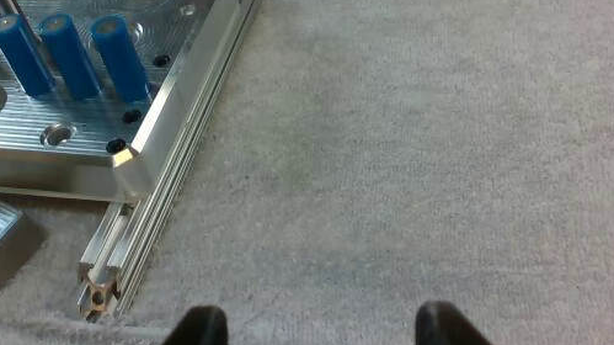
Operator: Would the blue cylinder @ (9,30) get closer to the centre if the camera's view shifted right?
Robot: no
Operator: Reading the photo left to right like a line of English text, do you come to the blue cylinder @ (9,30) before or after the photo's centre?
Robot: before
